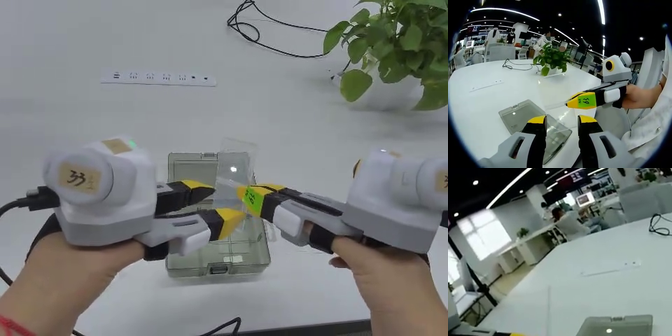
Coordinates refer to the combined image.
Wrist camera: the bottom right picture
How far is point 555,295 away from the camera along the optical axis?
1.883 ft

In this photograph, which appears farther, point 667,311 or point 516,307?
point 516,307

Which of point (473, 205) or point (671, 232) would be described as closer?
point (671, 232)

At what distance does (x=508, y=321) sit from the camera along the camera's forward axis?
54.8 cm

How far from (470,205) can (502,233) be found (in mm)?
1734

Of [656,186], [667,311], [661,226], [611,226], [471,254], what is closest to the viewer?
[667,311]

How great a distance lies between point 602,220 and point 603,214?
19.2 centimetres

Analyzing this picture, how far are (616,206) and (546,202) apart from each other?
6.728ft

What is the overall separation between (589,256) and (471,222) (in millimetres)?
5437

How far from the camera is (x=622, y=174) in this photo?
1814mm

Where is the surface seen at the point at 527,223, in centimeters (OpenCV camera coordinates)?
(-143.3, -131.1, 658.6)

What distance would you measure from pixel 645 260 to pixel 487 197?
570.0cm

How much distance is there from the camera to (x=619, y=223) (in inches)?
90.31

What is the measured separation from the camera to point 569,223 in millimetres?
2058

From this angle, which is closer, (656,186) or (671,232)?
(671,232)

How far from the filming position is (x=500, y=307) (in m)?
0.719

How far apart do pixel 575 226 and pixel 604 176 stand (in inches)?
204.58

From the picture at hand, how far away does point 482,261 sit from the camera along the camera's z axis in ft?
15.593

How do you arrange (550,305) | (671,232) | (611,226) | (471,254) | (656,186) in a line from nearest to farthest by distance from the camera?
(550,305), (671,232), (656,186), (611,226), (471,254)

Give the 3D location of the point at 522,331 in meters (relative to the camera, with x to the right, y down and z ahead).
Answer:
(-0.125, 0.265, 0.447)

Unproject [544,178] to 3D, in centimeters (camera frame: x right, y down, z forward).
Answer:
(-58.6, -315.9, 586.2)

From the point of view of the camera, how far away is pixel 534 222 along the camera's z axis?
22.195 ft

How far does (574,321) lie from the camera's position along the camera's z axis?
1.270ft
